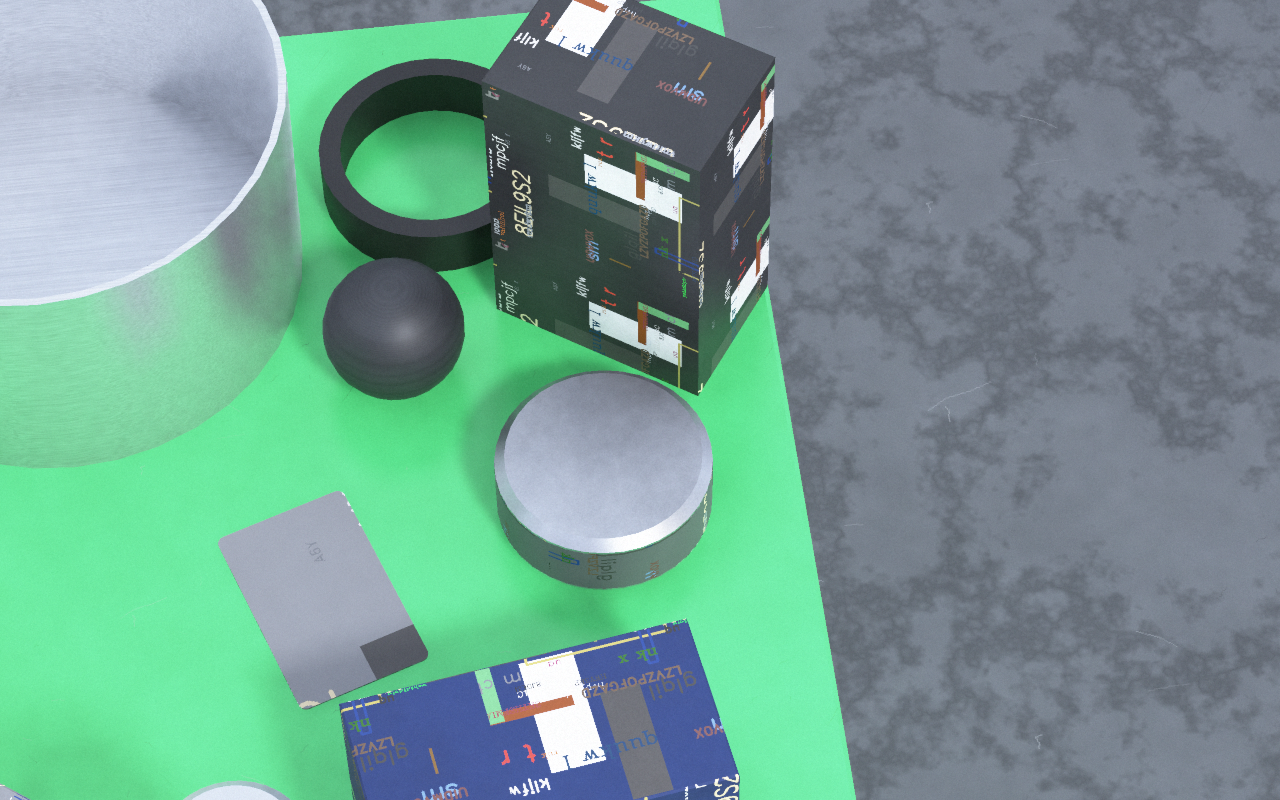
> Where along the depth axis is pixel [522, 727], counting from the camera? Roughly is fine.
137 cm
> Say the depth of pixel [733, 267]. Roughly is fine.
151 cm
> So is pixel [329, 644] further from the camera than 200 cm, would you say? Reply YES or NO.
NO
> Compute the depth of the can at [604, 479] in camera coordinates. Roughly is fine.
147 cm
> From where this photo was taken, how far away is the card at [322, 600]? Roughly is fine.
148 cm
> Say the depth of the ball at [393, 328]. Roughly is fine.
150 cm
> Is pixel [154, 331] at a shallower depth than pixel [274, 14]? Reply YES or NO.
YES
